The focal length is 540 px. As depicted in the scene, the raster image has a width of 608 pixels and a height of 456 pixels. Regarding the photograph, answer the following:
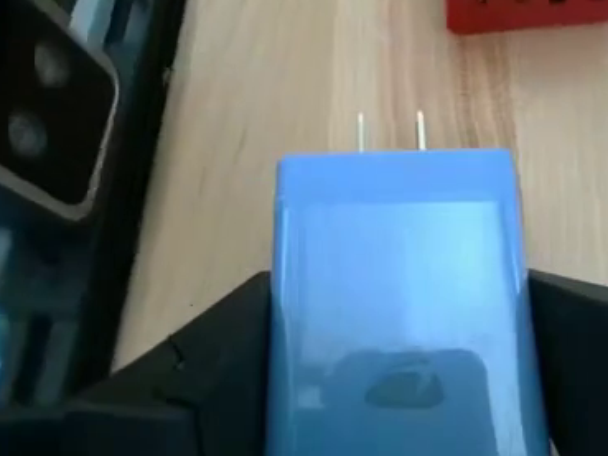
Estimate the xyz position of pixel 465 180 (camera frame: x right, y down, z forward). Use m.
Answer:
(0.030, -0.009, 0.097)

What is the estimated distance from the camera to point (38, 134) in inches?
4.63

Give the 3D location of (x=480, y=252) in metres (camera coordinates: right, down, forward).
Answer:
(0.031, 0.004, 0.092)

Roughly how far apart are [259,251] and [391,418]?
59mm

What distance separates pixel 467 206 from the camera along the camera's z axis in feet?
0.312

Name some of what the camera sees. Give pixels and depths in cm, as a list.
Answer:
- blue charger block [399, 325]: 9.0 cm

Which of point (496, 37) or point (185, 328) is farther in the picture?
point (496, 37)

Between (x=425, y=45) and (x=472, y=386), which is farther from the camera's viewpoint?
(x=425, y=45)

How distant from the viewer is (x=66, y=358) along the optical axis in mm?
131

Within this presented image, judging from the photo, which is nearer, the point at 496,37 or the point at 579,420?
the point at 579,420

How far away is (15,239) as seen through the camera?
143 millimetres

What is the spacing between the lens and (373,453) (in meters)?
0.084

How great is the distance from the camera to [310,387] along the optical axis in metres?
0.089

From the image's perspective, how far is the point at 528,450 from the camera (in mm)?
81

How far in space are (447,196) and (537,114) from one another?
1.94 inches

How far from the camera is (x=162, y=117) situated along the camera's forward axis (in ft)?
0.512

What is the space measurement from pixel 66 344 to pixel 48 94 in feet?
0.190

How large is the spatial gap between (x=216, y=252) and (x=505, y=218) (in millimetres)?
72
